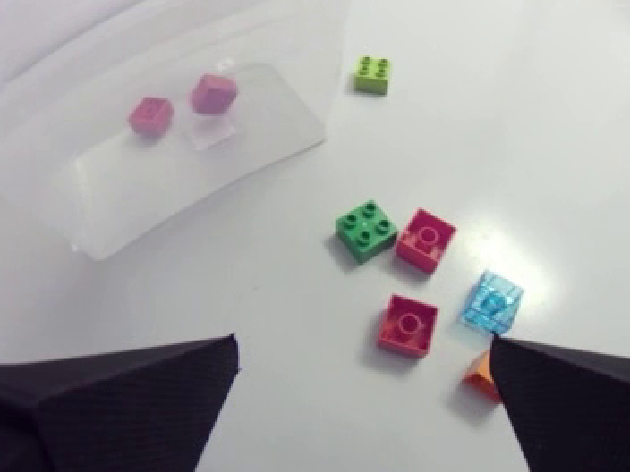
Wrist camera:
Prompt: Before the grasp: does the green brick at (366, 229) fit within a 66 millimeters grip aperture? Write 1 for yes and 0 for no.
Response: 1

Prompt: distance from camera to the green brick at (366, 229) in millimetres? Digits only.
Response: 275

